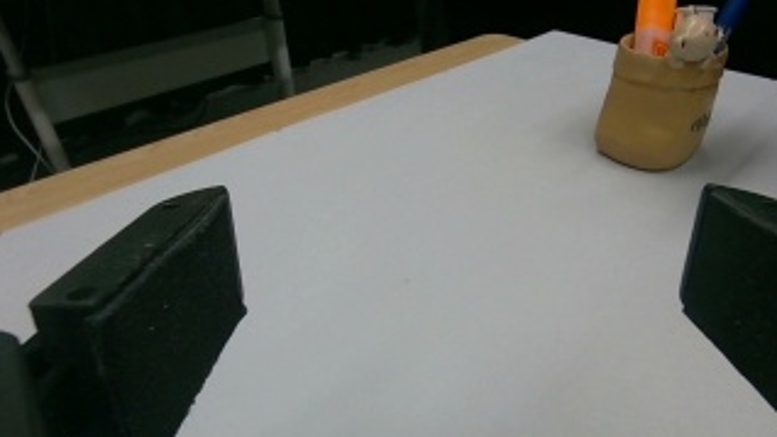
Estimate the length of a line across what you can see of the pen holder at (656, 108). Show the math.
Real span ≈ 7.2 cm
Edge pixels: (641, 166), (670, 60)
Span in pixels = √((670 - 641)² + (166 - 60)²) = 110 px
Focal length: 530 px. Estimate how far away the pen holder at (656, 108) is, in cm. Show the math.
Distance from the camera = focal length · real span / span in pixels = 530 · 7.2 / 110 = 34.7 cm
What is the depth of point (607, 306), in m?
0.267
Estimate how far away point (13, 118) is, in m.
1.456
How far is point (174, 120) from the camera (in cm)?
200.7
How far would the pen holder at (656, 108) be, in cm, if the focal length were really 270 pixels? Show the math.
Distance from the camera = focal length · real span / span in pixels = 270 · 7.2 / 110 = 17.7 cm
